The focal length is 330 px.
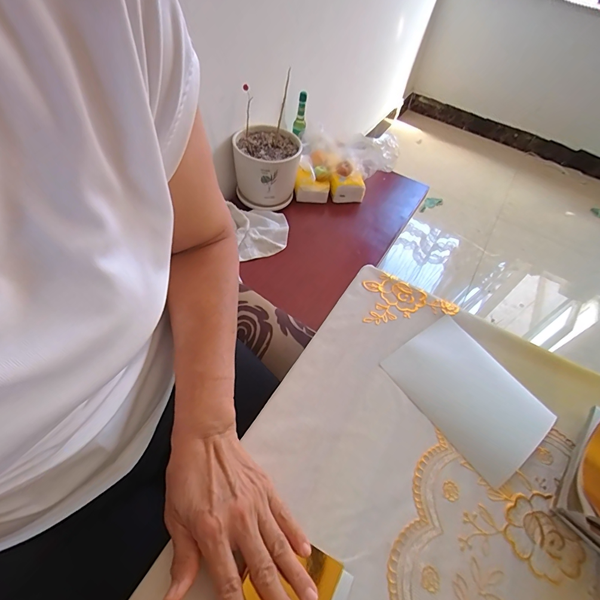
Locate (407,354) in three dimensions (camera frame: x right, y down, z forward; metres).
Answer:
(0.139, 0.070, 0.432)

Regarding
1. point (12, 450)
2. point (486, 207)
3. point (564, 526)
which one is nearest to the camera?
point (12, 450)

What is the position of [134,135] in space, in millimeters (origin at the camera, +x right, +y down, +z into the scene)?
(-98, -97, 197)

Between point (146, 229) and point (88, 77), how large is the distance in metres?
0.091

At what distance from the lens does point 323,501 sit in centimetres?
32.6

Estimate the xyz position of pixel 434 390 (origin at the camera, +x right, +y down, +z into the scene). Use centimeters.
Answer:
(16.4, 11.0, 40.5)

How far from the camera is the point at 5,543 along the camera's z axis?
29.7cm

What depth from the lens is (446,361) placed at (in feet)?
1.410

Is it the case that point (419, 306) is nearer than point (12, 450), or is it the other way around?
point (12, 450)

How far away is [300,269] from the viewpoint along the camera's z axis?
78.7cm

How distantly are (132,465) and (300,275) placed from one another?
51.3 centimetres

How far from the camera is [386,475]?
0.344 metres

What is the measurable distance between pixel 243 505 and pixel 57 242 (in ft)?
0.798

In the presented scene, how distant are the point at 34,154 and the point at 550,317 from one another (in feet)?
8.844

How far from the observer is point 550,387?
17.47 inches

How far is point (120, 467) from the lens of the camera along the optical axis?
1.094ft

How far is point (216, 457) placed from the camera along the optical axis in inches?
11.94

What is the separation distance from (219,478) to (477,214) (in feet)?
4.588

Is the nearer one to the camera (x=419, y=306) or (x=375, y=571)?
(x=375, y=571)

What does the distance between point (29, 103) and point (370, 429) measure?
14.92 inches

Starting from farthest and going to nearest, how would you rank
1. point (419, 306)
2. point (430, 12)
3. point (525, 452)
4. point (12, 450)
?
point (430, 12) > point (419, 306) > point (525, 452) > point (12, 450)

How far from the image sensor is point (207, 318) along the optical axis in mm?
342
